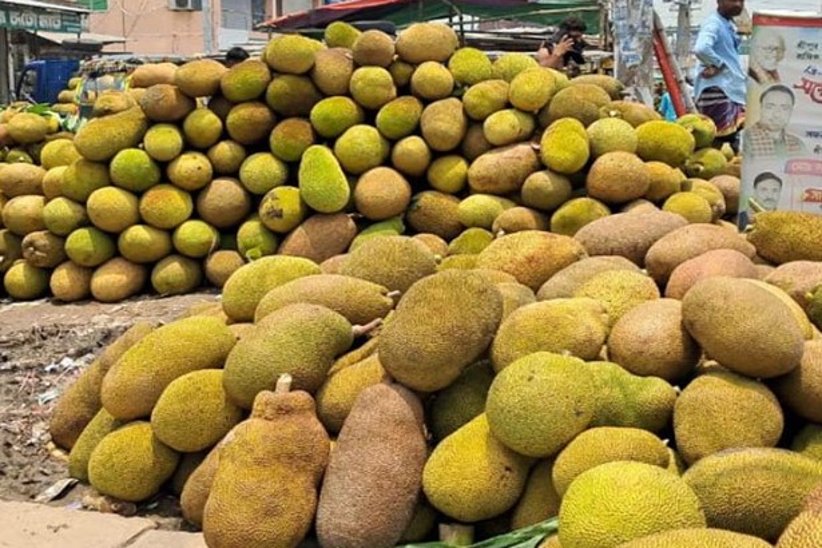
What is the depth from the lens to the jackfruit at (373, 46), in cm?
654.3
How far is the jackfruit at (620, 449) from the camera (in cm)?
274.2
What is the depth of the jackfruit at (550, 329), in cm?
315.4
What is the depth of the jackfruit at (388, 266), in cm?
390.6
